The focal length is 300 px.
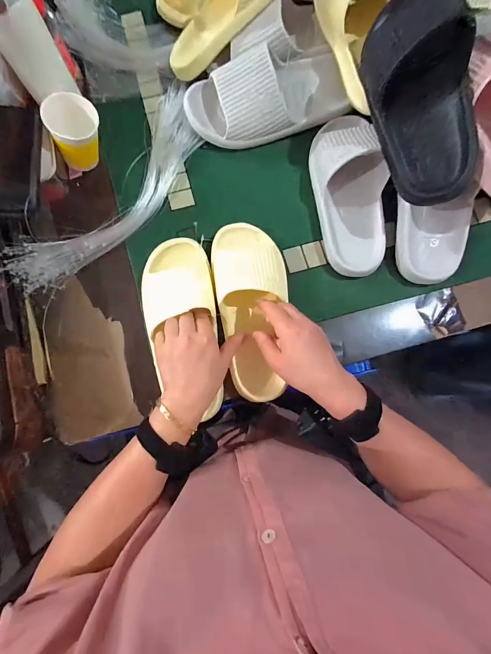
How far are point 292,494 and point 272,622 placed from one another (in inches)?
4.01

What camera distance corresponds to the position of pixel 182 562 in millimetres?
241

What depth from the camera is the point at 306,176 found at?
48.4cm

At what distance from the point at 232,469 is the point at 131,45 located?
70.2 cm

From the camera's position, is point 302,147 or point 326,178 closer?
point 326,178

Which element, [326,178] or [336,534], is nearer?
[336,534]

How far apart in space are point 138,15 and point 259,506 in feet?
2.604

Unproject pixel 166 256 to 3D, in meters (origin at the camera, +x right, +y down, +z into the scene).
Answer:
(-0.117, -0.104, 0.429)

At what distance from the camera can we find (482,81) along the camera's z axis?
0.367 m

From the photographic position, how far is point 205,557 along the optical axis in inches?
9.47

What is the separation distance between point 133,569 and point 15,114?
70.0 cm

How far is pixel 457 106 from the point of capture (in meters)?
0.358

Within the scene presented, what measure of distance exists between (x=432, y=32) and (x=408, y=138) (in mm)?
101

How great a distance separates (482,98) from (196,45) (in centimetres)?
42.4

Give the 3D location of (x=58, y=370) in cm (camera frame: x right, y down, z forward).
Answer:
(-27.4, 6.4, 41.7)

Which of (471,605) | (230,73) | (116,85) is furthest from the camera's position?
(116,85)

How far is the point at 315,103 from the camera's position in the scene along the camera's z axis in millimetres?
485

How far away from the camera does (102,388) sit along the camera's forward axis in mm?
414

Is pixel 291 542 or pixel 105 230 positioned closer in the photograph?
pixel 291 542

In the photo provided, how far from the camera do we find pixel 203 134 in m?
0.469

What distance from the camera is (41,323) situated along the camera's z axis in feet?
1.379

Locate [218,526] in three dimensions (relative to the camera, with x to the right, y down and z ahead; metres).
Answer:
(-0.024, 0.177, 0.265)

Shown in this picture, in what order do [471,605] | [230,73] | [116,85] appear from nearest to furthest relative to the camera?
1. [471,605]
2. [230,73]
3. [116,85]
